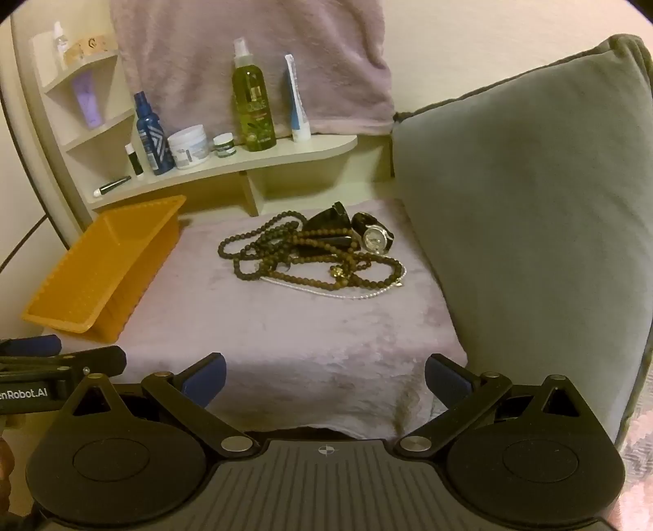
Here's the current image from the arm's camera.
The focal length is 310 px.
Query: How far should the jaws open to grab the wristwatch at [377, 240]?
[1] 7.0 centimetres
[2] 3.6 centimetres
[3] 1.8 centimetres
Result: 2
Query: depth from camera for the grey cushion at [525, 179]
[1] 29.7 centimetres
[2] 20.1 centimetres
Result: 2
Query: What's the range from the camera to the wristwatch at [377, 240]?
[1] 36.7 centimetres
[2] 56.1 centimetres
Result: 1
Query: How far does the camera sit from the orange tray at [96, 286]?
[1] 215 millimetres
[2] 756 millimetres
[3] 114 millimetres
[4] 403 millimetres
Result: 4
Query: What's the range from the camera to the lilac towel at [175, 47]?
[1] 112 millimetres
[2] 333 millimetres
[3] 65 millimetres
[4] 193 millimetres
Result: 2
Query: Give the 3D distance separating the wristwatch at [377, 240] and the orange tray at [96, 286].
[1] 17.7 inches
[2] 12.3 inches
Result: 1
